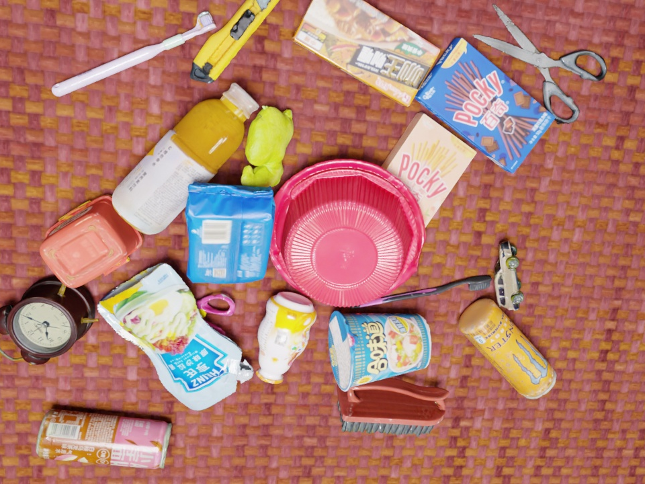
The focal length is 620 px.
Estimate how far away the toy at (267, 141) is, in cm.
69.1
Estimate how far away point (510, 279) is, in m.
0.776
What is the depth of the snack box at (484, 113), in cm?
73.9
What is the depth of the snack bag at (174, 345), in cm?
73.9
